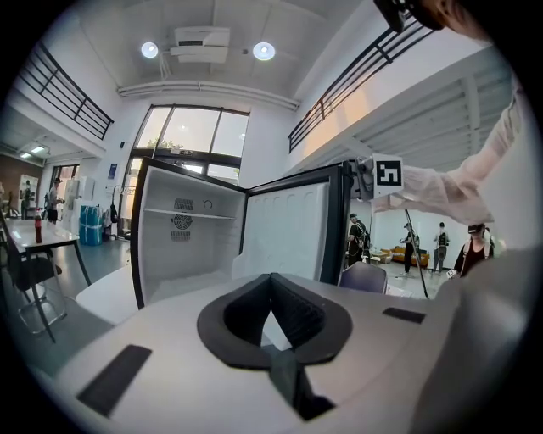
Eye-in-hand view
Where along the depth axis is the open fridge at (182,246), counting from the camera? 54 centimetres
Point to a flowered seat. No flowered seat in this image
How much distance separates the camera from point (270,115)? 358 centimetres
